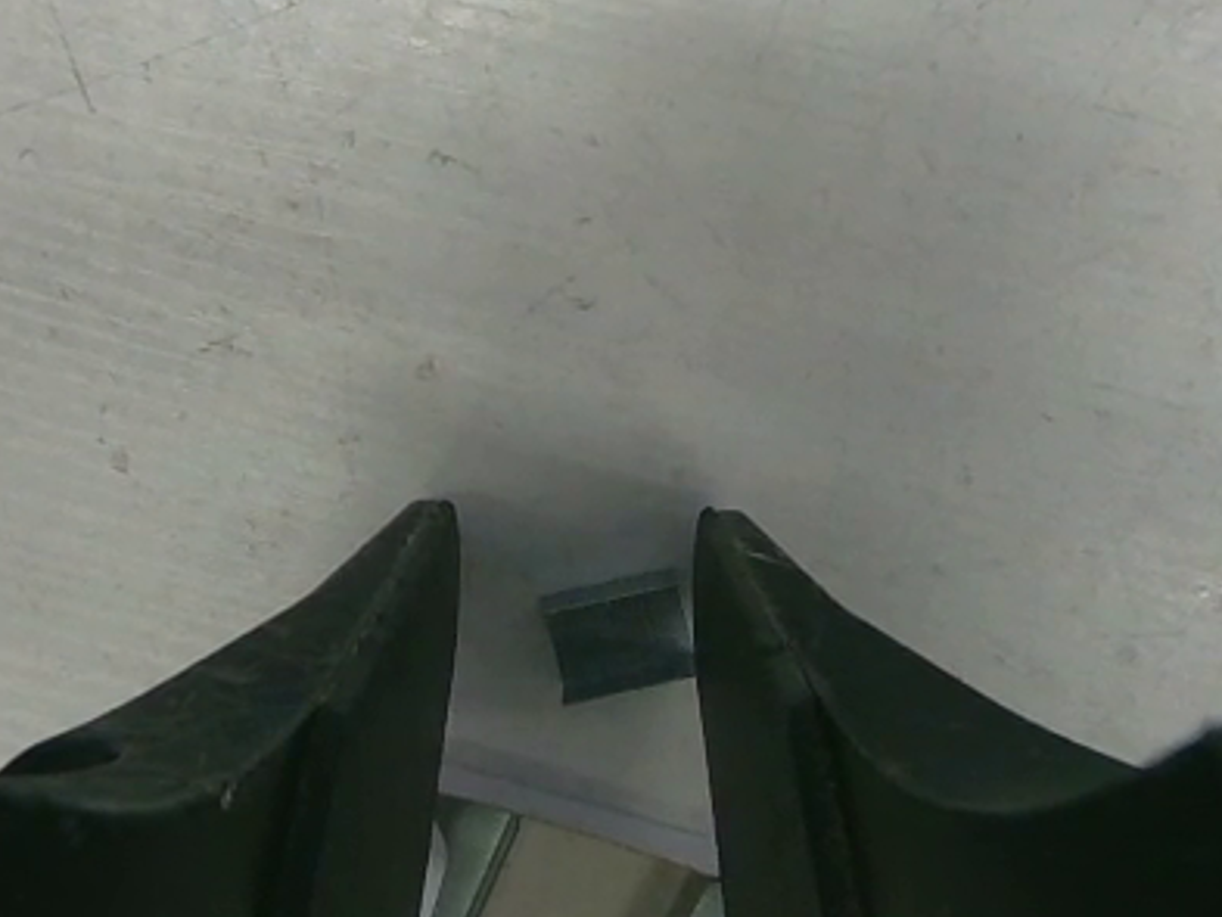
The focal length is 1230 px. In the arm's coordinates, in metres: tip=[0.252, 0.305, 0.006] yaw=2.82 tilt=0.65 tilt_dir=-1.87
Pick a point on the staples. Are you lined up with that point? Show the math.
Staples: pixel (614, 635)
Spot straight below the gripper: (576, 531)
Error right in the picture: about 0.004 m
Error up in the picture: about -0.013 m
Picture right, in the arm's axes = (cos(yaw), sin(yaw)) = (cos(2.82), sin(2.82)) = (-0.949, 0.316)
Picture up, in the arm's axes = (-sin(yaw), cos(yaw)) = (-0.316, -0.949)
Move = error right * picture right + error up * picture up = 0.004 * (-0.949, 0.316) + (-0.013) * (-0.316, -0.949) = (0.000, 0.014) m
Target = tip + move = (0.252, 0.305) + (0.000, 0.014) = (0.252, 0.319) m
Distance to move = sqrt(0.000^2 + 0.014^2) = 0.014 m
Lined up (within 0.02 m)? 0.014 < 0.02, so yes
